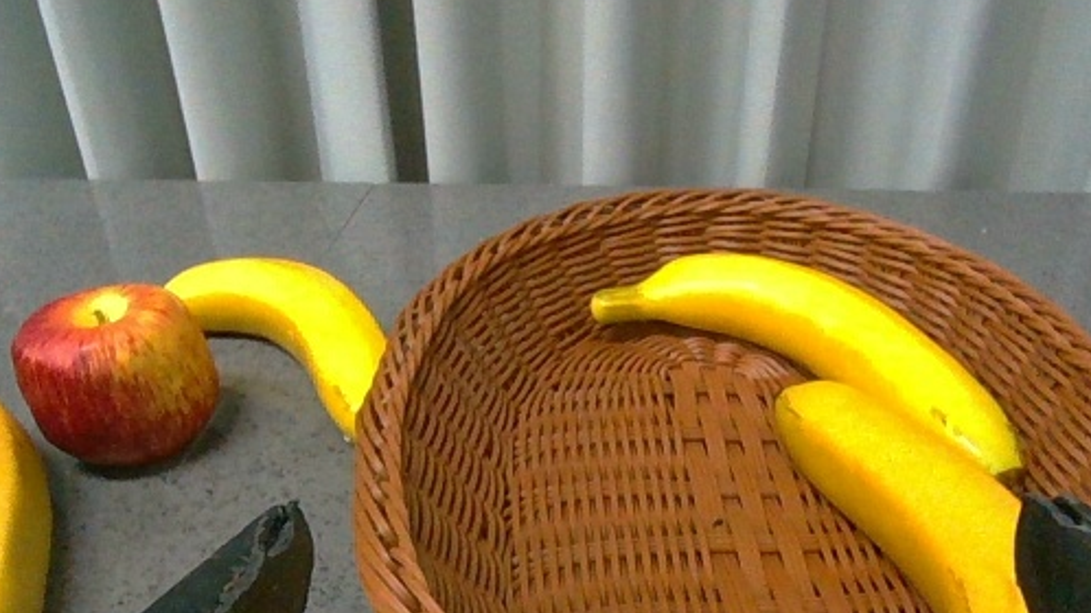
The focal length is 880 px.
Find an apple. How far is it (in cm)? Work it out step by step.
Location: (115, 364)
Edges: (88, 290), (146, 463)
Apparent span = √((146 - 88)² + (463 - 290)²) = 182 px
Actual span ≈ 7.4 cm
Distance = focal length × actual span / apparent span = 880 × 7.4 / 182 = 35.8 cm
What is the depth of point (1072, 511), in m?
0.092
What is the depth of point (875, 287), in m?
0.402
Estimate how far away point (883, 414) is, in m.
0.318
